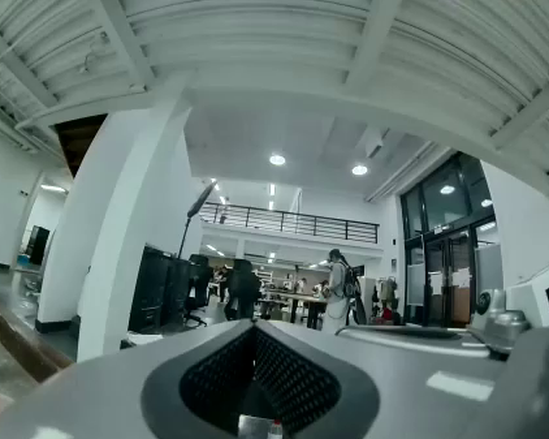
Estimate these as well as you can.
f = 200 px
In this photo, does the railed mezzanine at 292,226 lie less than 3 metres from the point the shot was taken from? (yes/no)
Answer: No.
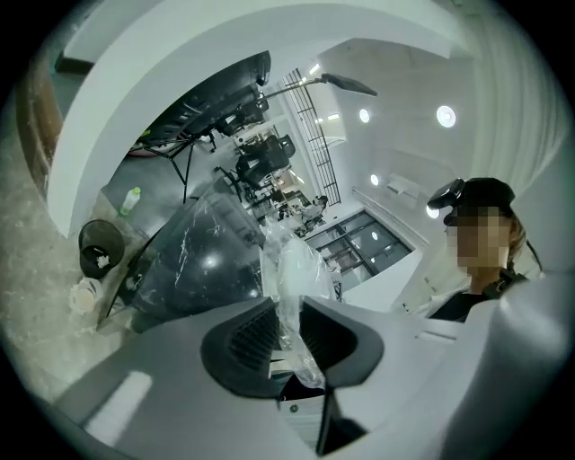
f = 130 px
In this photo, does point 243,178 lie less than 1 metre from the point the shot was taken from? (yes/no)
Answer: No.
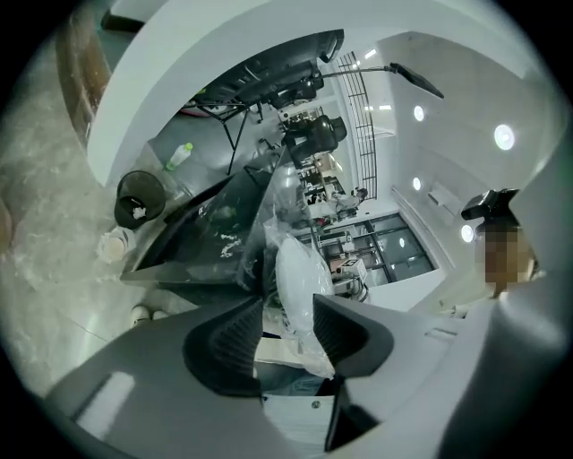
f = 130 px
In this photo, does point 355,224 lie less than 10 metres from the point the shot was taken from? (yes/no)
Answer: Yes.
